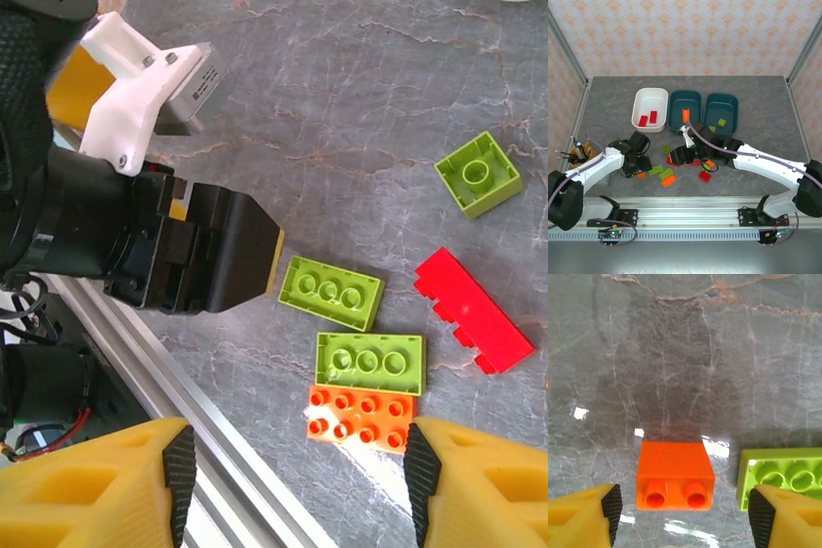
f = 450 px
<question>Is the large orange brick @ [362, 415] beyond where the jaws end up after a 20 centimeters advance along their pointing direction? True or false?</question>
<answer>False</answer>
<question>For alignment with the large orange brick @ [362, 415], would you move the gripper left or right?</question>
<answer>Right, as far as I can tell.</answer>
